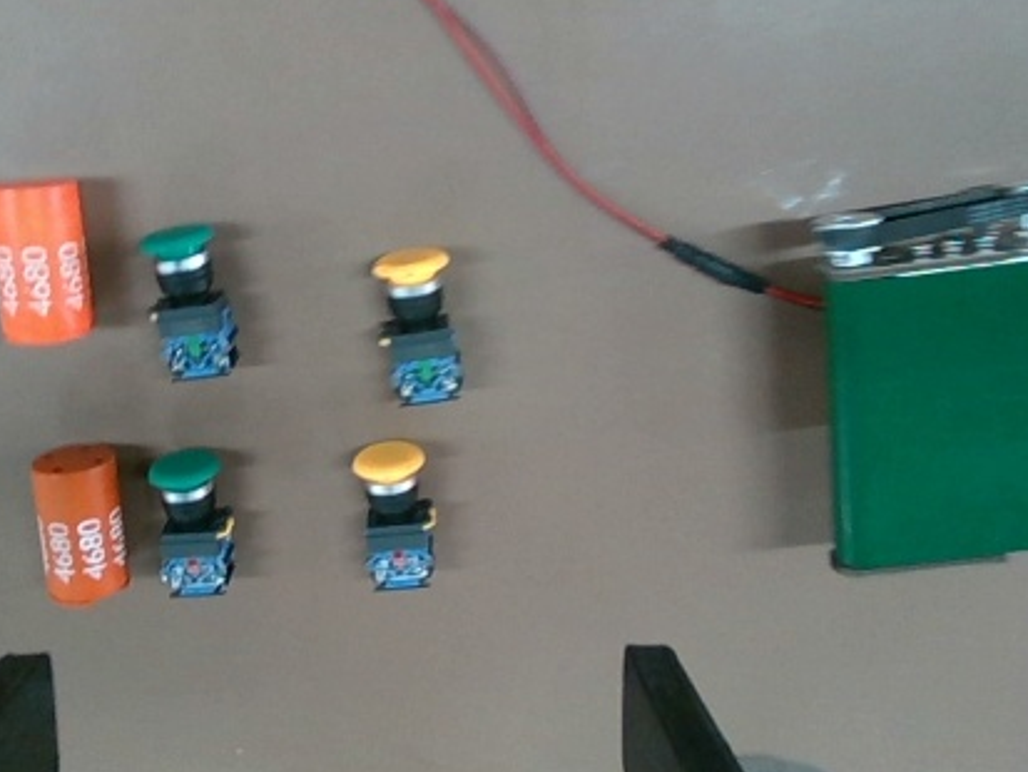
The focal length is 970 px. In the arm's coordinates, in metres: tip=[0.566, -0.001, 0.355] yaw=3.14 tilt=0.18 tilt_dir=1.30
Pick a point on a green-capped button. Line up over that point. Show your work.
Green-capped button: at (180, 471)
Going straight down, the gripper lands at: (416, 258)
Error right in the image: about -0.133 m
Error up in the image: about -0.118 m
Image right, in the arm's axes = (cos(yaw), sin(yaw)) = (cos(3.14), sin(3.14)) = (-1.000, 0.002)
Image up, in the arm's axes = (-sin(yaw), cos(yaw)) = (-0.002, -1.000)
Move = error right * image right + error up * image up = -0.133 * (-1.000, 0.002) + (-0.118) * (-0.002, -1.000) = (0.133, 0.118) m
Target = tip + move = (0.566, -0.001) + (0.133, 0.118) = (0.699, 0.117) m
Distance to move = sqrt(0.133^2 + 0.118^2) = 0.178 m
Lined up before the move (within 0.02 m)? 0.178 >= 0.02, so no
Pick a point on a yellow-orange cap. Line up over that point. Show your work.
Yellow-orange cap: at (416, 265)
Going straight down, the gripper lands at: (416, 258)
Error right in the image: about 0.000 m
Error up in the image: about -0.003 m
Image right, in the arm's axes = (cos(yaw), sin(yaw)) = (cos(3.14), sin(3.14)) = (-1.000, 0.002)
Image up, in the arm's axes = (-sin(yaw), cos(yaw)) = (-0.002, -1.000)
Move = error right * image right + error up * image up = 0.000 * (-1.000, 0.002) + (-0.003) * (-0.002, -1.000) = (0.000, 0.003) m
Target = tip + move = (0.566, -0.001) + (0.000, 0.003) = (0.566, 0.002) m
Distance to move = sqrt(0.000^2 + 0.003^2) = 0.003 m
Lined up before the move (within 0.02 m)? 0.003 < 0.02, so yes
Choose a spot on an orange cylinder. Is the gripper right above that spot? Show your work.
Orange cylinder: at (36, 215)
Going straight down, the gripper lands at: (416, 258)
Error right in the image: about -0.190 m
Error up in the image: about 0.028 m
Image right, in the arm's axes = (cos(yaw), sin(yaw)) = (cos(3.14), sin(3.14)) = (-1.000, 0.002)
Image up, in the arm's axes = (-sin(yaw), cos(yaw)) = (-0.002, -1.000)
Move = error right * image right + error up * image up = -0.190 * (-1.000, 0.002) + 0.028 * (-0.002, -1.000) = (0.190, -0.028) m
Target = tip + move = (0.566, -0.001) + (0.190, -0.028) = (0.756, -0.029) m
Distance to move = sqrt(0.190^2 + (-0.028)^2) = 0.192 m
Lined up (within 0.02 m)? 0.192 >= 0.02, so no
